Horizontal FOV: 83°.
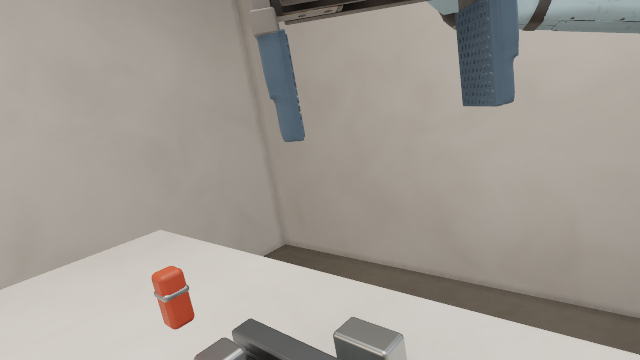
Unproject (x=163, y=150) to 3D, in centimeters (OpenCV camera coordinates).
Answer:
(-92.7, -17.5, 214.0)

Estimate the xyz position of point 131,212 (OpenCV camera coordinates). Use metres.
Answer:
(-1.052, 0.181, 2.015)

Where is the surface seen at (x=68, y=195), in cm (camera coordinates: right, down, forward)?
(-125.2, 7.7, 179.8)

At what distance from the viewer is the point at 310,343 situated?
17.60 inches

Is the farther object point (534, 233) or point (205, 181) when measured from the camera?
point (205, 181)

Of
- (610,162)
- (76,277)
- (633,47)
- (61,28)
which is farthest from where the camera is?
(61,28)

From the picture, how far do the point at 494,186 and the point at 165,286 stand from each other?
1622 mm

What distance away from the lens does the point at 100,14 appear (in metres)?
1.886

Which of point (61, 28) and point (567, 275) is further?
point (61, 28)

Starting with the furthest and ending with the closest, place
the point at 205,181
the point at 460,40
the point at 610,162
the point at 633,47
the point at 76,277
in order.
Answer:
the point at 205,181
the point at 610,162
the point at 633,47
the point at 76,277
the point at 460,40

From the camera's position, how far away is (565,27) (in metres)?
0.473

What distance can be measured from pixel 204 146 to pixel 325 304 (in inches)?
78.61

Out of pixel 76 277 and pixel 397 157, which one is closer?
pixel 76 277

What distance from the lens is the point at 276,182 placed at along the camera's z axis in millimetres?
2723

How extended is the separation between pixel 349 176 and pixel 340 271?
1.947ft

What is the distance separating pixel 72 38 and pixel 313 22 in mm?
1248

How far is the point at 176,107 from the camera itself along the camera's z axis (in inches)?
86.32

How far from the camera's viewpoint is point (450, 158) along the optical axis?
5.794 ft

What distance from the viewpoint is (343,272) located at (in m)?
2.227

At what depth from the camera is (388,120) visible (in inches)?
76.34

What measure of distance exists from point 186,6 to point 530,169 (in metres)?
2.118

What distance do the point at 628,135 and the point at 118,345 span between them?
5.417 feet

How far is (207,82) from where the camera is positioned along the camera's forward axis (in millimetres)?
2340
